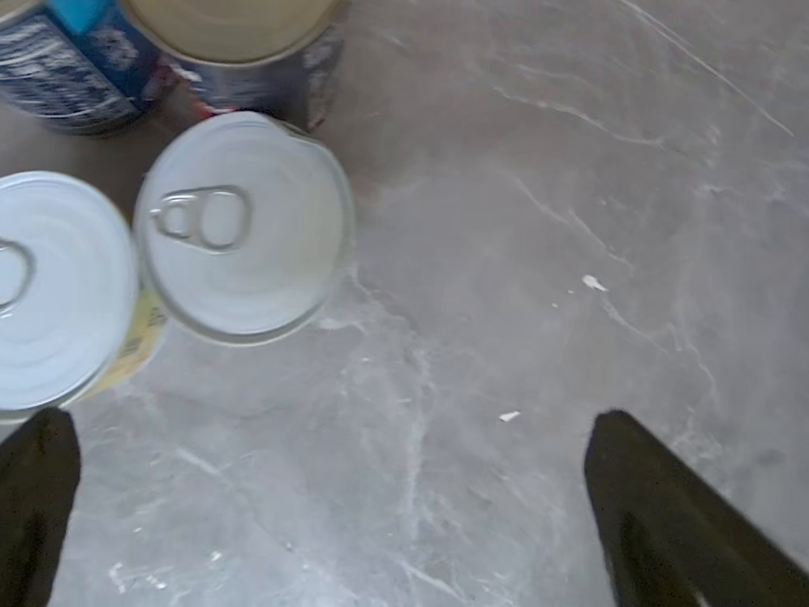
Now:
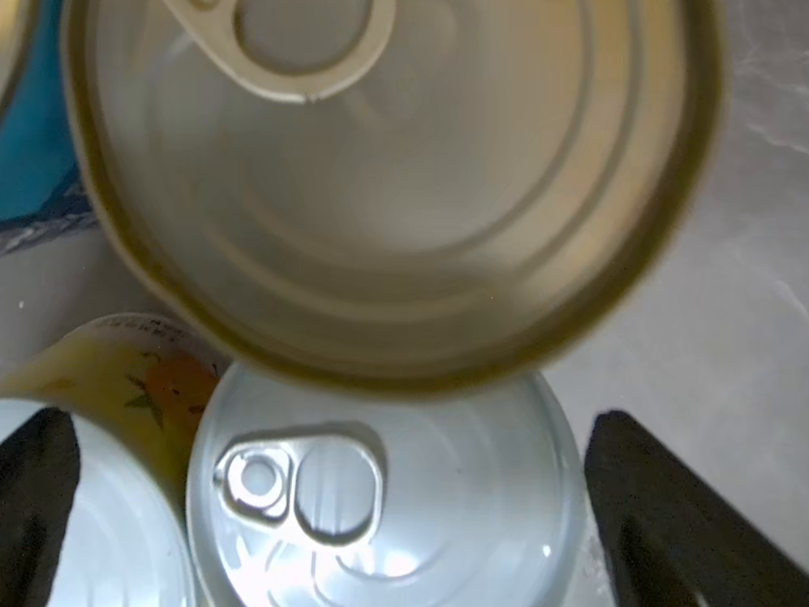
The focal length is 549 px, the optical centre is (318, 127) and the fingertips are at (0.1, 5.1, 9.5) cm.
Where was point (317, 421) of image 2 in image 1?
[211, 184]
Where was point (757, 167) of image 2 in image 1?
[498, 110]
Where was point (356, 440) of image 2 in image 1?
[233, 193]
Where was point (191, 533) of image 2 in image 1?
[137, 247]
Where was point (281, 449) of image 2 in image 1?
[190, 200]
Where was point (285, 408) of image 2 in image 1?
[193, 177]
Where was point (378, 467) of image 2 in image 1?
[245, 208]
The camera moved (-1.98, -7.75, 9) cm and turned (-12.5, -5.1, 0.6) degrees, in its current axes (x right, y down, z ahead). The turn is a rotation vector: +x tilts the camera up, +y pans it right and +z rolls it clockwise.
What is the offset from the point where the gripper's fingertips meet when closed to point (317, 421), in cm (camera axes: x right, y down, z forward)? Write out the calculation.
In image 1: (211, 184)
Lens distortion: small
Without the rotation = (211, 184) rotated by (12.5, 5.1, -0.6) degrees = (261, 65)
Shift in y = 65 − 421 = -356 px
Pixels from centre = 65 − 127 = -62 px
Depth = (focal length × move down − pixels from centre × move ahead) / shift = (549 × (-7.75) − (-62) × 9) / (-356) = (-4254.75 − (-558)) / (-356) = -3696.75 / (-356) = 10.4 cm
Right of the camera ≈ 0.0 cm
Down from the camera ≈ 5.2 cm
From the fingertips = (right, down, depth) − fingertips = (0.0, 5.2, 10.4) − (0.1, 5.1, 9.5) = (-0.1, 0.1, 0.9) cm
Would the fingertips close on that exact spot? maybe
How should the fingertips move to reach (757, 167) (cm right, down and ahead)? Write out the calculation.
In image 1: (498, 110)
Lens distortion: small
Without the rotation = (498, 110) rotated by (12.5, 5.1, -0.6) degrees = (560, -18)
Shift in x = 560 − 757 = -197 px
Pixels from centre = 560 − 318 = 242 px
Depth = (focal length × move right − pixels from centre × move ahead) / shift = (549 × (-1.98) − 242 × 9) / (-197) = (-1087.02 − 2178) / (-197) = -3265.02 / (-197) = 16.6 cm
Right of the camera = (x − centre x) × depth / focal length = (757 − 318) × 16.6 / 549 = 13.3 cm
Down from the camera = (y − centre y) × depth / focal length = (167 − 127) × 16.6 / 549 = 1.2 cm
From the fingertips = (right, down, depth) − fingertips = (13.3, 1.2, 16.6) − (0.1, 5.1, 9.5) = (13.2, -3.9, 7.1) cm
Would the fingertips close on that exact spot? no
